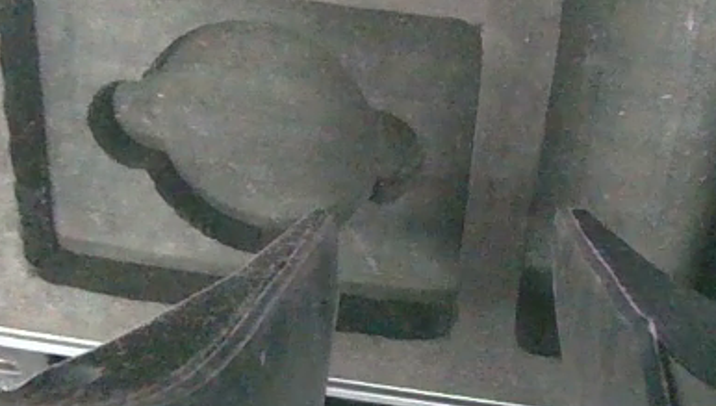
| the spot at pixel x=401, y=67 depth estimate | 155 millimeters |
| the spot at pixel x=650, y=393 z-depth | 76 millimeters |
| distance between the spot at pixel x=475, y=342 and the spot at pixel x=650, y=393 | 91 millimeters |
| distance camera to the spot at pixel x=475, y=342 | 166 millimeters |
| depth at the spot at pixel x=247, y=384 | 89 millimeters |
| nearer item, the spot at pixel x=687, y=219 vs the spot at pixel x=167, y=162 | the spot at pixel x=687, y=219 |
| the spot at pixel x=549, y=228 range from camera | 169 millimeters |
| distance between the spot at pixel x=247, y=384 and the spot at pixel x=401, y=67 | 83 millimeters |
